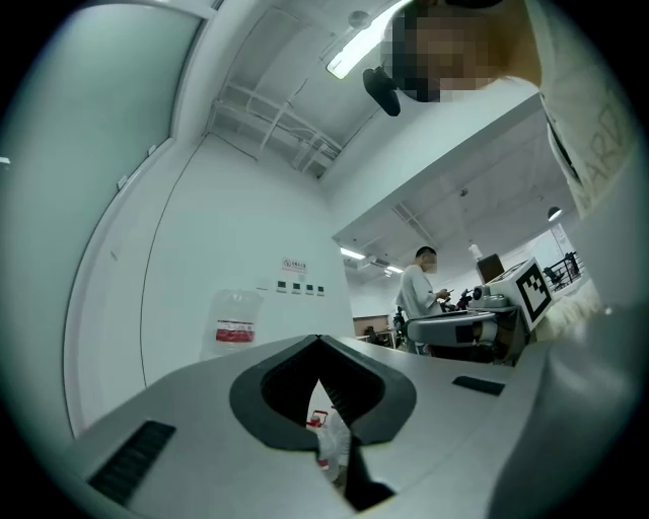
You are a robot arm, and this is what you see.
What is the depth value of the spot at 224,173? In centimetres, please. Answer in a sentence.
The camera sees the spot at 224,173 at a depth of 126.9 cm.
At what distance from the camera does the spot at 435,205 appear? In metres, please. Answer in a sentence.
The range from the camera to the spot at 435,205 is 3.488 m.
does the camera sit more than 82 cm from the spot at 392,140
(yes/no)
yes
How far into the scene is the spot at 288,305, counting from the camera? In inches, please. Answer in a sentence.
The estimated depth of the spot at 288,305 from the camera is 46.8 in.
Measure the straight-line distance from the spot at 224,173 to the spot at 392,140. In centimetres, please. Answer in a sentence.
The spot at 224,173 and the spot at 392,140 are 192.6 cm apart.
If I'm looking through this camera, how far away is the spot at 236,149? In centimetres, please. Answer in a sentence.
Looking through the camera, the spot at 236,149 is about 151.0 cm away.
